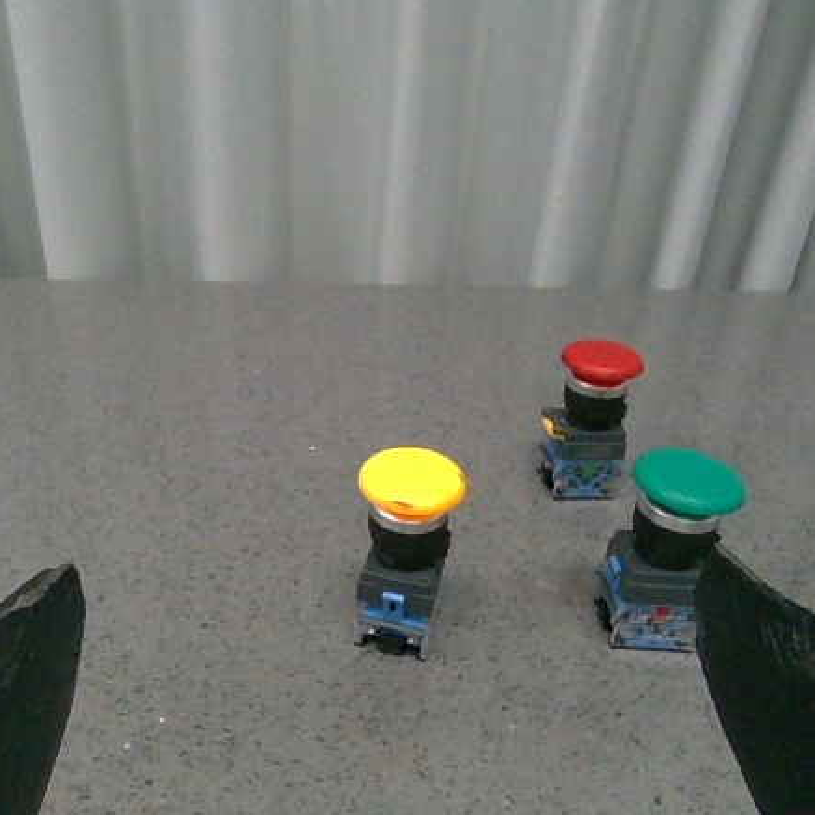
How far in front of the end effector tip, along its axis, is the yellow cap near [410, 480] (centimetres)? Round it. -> That'd be 14 centimetres.
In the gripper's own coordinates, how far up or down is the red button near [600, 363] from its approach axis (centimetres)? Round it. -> The gripper's vertical error to the red button near [600, 363], expressed in its own frame, is 8 centimetres down.
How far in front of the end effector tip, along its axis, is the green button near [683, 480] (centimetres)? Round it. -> That'd be 14 centimetres.
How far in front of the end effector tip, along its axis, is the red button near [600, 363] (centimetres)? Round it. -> That'd be 23 centimetres.
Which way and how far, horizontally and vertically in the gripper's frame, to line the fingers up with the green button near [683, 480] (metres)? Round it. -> It's 0.12 metres to the right and 0.08 metres down.
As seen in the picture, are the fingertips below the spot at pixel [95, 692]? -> No.
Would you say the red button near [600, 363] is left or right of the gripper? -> Right, as far as I can tell.
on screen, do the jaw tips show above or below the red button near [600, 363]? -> In the image, the jaw tips are below the red button near [600, 363].
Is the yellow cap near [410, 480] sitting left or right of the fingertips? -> Confirmed: right.
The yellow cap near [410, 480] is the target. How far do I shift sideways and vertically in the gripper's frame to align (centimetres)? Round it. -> In the gripper frame, pointing the fingers straight at the yellow cap near [410, 480] calls for a shift of 3 centimetres to the right and 8 centimetres down.
